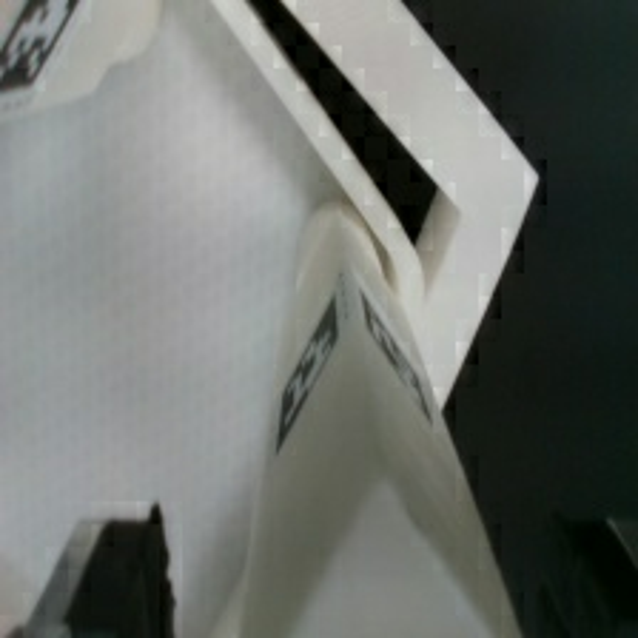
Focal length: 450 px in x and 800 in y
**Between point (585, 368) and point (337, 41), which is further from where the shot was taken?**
point (585, 368)

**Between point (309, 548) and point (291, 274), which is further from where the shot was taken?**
point (291, 274)

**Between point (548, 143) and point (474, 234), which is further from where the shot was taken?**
point (548, 143)

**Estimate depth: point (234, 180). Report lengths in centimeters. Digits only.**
18.5

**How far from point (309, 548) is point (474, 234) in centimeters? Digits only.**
12.3

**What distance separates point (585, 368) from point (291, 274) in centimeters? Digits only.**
13.9

